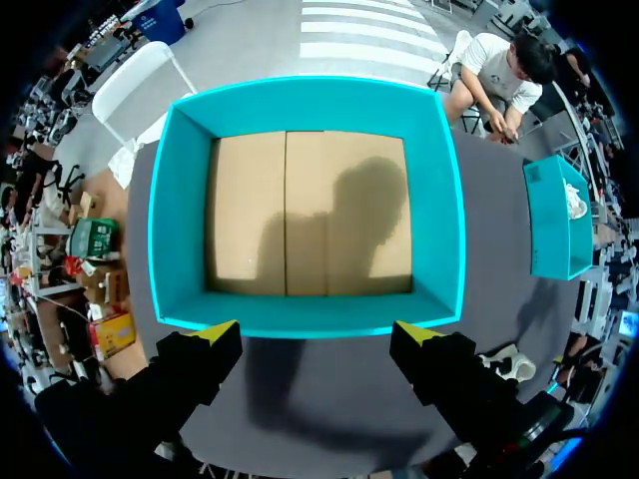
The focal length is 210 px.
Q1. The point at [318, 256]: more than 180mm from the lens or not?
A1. yes

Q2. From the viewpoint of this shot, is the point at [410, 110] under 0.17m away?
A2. no

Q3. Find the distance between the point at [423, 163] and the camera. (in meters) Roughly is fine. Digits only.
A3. 0.27

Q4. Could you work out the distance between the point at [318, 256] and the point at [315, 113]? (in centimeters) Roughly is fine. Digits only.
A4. 23

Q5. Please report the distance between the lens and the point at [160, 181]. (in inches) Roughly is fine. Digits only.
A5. 8

